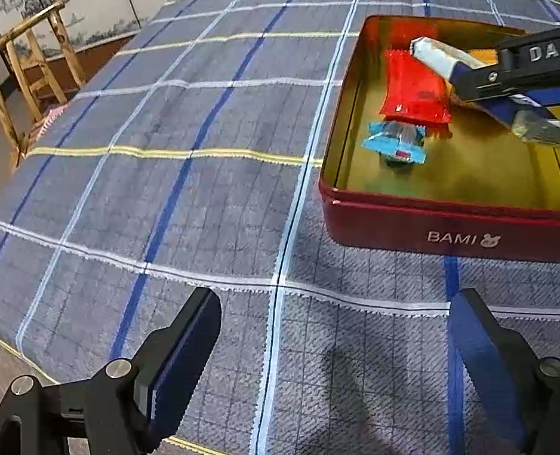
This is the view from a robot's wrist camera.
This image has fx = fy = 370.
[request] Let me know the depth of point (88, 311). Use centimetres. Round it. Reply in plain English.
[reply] Relative to the camera, point (88, 311) sits at a depth of 24 centimetres.
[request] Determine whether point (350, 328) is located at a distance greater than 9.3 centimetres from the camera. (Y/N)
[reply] Y
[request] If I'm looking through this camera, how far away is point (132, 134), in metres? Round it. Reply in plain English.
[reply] The depth of point (132, 134) is 0.35 metres.
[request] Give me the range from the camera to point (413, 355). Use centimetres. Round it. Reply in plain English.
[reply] The estimated depth of point (413, 355) from the camera is 18 centimetres.
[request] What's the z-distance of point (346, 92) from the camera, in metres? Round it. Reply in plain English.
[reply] Point (346, 92) is at a depth of 0.25 metres.
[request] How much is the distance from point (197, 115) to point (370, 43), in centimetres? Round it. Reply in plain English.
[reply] The straight-line distance between point (197, 115) and point (370, 43) is 19 centimetres.
